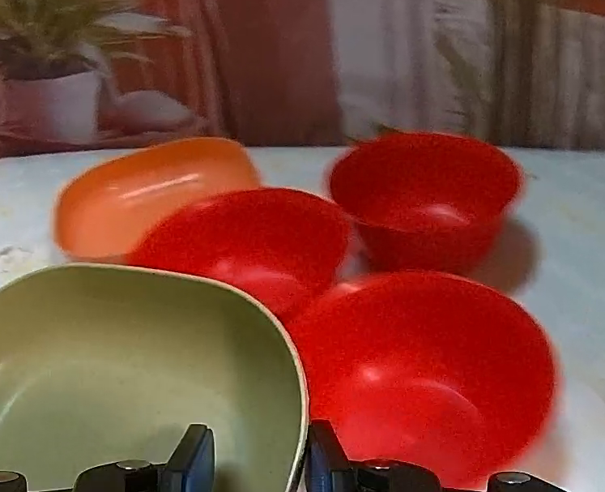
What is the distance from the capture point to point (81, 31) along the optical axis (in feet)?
1.945

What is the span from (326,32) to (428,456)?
1.358ft

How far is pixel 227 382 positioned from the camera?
0.169 m

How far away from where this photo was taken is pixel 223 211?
1.179 feet

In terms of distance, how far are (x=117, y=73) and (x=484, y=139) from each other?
1.261ft

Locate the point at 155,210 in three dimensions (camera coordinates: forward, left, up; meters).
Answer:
(0.449, 0.111, 0.028)

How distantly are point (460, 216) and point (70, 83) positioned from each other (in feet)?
1.535

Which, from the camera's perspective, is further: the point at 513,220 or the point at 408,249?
the point at 513,220

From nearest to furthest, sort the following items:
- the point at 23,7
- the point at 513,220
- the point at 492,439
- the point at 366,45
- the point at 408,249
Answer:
the point at 492,439 → the point at 408,249 → the point at 513,220 → the point at 366,45 → the point at 23,7

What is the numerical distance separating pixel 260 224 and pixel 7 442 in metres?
0.216

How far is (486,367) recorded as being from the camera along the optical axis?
258mm

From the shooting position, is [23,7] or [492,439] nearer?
[492,439]

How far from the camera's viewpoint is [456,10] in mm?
491

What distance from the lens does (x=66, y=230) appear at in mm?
418

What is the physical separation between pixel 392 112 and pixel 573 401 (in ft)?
1.216

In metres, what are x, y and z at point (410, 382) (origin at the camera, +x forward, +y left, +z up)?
(0.278, -0.051, -0.063)

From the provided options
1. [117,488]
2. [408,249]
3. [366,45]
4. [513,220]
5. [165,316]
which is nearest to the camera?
[117,488]

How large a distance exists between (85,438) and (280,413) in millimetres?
64

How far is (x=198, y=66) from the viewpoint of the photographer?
596 mm

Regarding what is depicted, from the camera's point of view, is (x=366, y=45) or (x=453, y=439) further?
(x=366, y=45)

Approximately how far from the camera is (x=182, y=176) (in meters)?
0.469

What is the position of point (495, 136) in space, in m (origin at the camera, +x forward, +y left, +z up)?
(0.552, -0.184, 0.106)

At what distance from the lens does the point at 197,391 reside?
0.170 metres
